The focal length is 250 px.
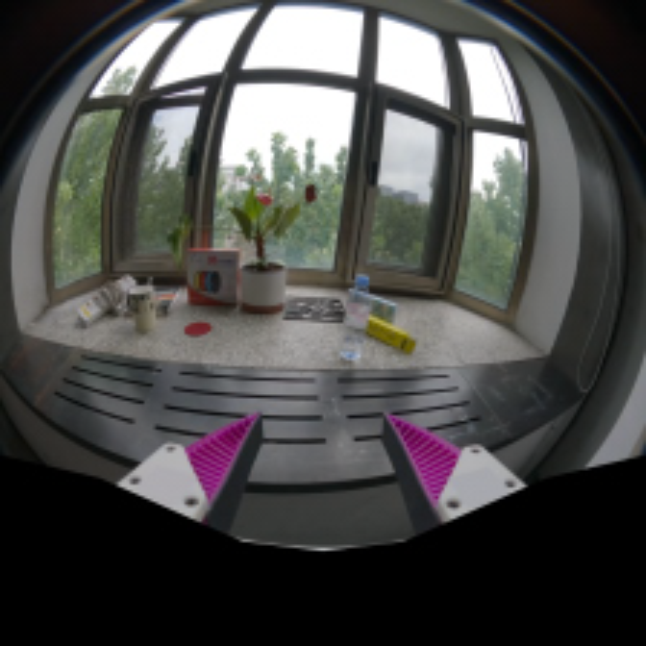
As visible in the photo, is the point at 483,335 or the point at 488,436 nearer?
the point at 488,436

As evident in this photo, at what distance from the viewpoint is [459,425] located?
0.47m

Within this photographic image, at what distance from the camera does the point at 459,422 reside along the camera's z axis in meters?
0.48

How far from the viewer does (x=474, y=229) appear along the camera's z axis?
3.917 feet

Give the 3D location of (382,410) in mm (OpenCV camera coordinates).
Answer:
(123, 187, 500)

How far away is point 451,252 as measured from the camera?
124.3 centimetres

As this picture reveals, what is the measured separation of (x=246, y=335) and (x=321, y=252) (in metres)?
0.70

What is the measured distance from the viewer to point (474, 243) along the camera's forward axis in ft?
4.00

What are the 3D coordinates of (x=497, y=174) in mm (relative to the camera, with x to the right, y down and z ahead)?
(983, -835, 965)

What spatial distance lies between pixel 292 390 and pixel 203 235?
3.082 ft

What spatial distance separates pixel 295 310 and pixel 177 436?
2.146 feet

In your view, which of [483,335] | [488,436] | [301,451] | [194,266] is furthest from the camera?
[483,335]

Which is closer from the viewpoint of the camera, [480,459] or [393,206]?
[480,459]

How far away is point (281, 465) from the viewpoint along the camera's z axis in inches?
13.94

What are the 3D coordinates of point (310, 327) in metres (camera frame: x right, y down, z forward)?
(-0.044, 0.017, 0.824)

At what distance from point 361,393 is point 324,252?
34.78 inches

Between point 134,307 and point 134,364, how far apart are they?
21.1 cm

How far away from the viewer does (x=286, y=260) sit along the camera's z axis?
1245 millimetres

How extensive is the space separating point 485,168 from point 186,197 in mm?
1590

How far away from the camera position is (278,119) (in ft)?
3.00

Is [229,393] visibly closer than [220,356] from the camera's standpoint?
Yes

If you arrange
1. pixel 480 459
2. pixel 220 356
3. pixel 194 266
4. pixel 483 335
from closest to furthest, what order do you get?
pixel 480 459 → pixel 220 356 → pixel 194 266 → pixel 483 335

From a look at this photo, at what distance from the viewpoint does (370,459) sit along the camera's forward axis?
0.38 meters
